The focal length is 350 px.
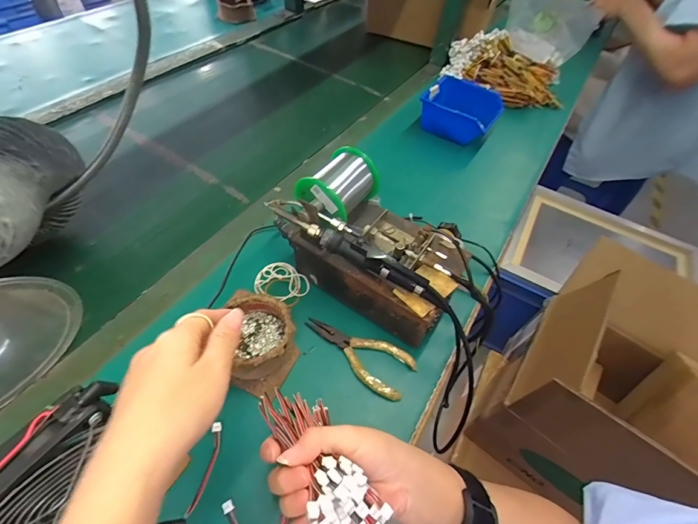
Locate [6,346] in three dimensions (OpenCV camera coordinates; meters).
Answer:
(-0.318, 0.079, 0.323)

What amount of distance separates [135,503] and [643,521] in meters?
0.342

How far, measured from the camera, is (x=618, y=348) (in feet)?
2.495

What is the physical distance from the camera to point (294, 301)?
0.430 m

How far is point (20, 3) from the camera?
174.5 centimetres

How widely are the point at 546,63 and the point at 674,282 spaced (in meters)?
0.558

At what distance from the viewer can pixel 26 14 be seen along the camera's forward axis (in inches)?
70.05

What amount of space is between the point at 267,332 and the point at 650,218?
6.888ft

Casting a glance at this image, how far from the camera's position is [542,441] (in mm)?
635

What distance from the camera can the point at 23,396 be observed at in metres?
0.346

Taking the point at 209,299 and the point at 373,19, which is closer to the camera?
the point at 209,299

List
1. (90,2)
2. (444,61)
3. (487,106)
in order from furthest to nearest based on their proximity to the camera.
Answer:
(90,2) → (444,61) → (487,106)

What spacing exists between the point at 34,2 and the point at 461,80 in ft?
7.676

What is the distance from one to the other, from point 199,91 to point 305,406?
0.703 meters

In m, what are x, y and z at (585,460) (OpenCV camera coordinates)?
(0.410, 0.343, 0.600)

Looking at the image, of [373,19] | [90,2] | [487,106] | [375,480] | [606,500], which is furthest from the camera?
[90,2]

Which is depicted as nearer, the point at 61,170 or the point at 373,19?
the point at 61,170

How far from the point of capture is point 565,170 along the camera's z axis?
1384mm

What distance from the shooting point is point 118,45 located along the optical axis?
764 mm

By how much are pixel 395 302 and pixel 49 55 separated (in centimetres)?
90.4

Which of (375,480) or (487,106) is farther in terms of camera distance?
(487,106)

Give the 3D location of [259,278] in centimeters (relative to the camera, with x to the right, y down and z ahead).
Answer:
(-11.5, 2.1, 44.6)

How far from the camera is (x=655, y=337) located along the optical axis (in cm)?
87.3
